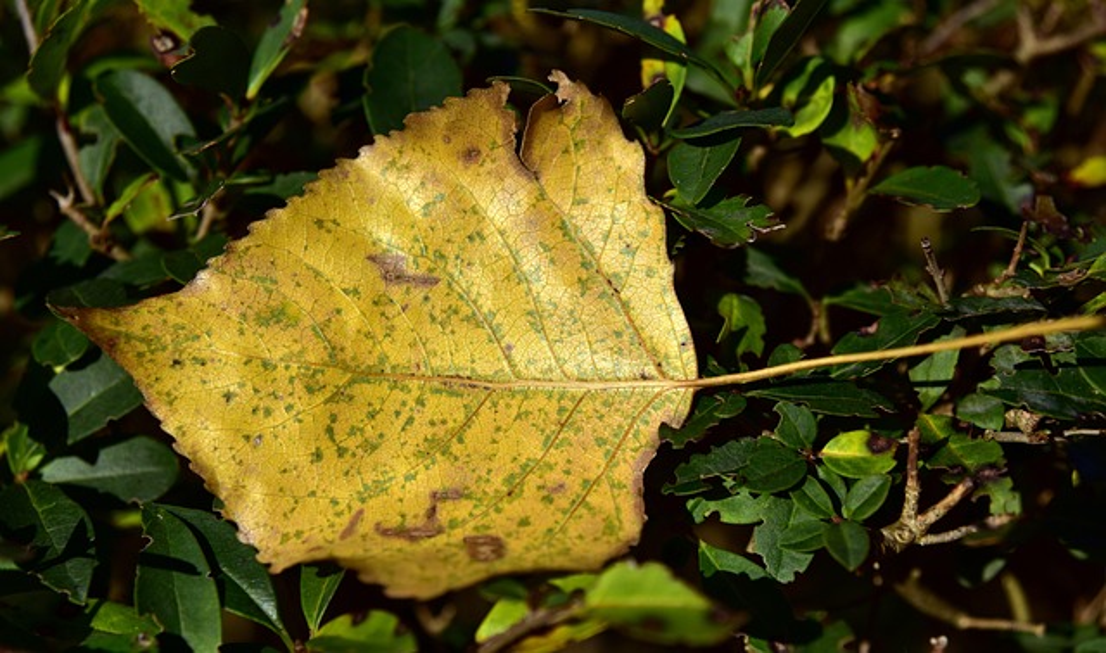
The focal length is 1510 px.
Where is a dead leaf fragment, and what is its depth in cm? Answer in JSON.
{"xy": [432, 355], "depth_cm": 18.8}
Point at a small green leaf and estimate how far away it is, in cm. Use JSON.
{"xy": [237, 570], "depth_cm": 18.6}
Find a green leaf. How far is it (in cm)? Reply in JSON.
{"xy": [636, 31], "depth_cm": 19.4}
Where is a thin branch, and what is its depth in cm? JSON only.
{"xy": [935, 272], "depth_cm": 19.0}
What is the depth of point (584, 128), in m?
0.192
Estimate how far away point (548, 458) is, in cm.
18.5
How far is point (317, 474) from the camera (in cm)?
18.2
